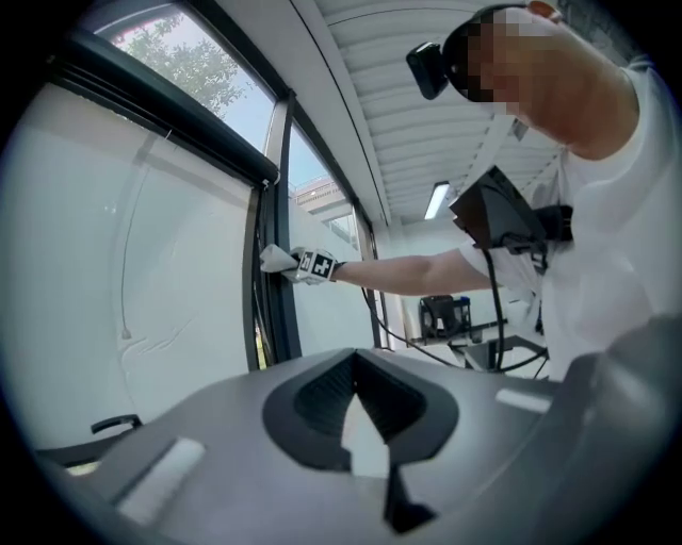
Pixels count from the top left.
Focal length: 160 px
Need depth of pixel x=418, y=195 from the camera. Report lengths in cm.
203 centimetres
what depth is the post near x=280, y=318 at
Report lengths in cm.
41 centimetres
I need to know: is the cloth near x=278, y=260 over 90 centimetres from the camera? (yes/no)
No
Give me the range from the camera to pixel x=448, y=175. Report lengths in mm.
1645 millimetres
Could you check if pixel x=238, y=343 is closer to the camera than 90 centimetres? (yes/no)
Yes
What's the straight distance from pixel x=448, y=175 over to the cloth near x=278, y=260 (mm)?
2258 millimetres
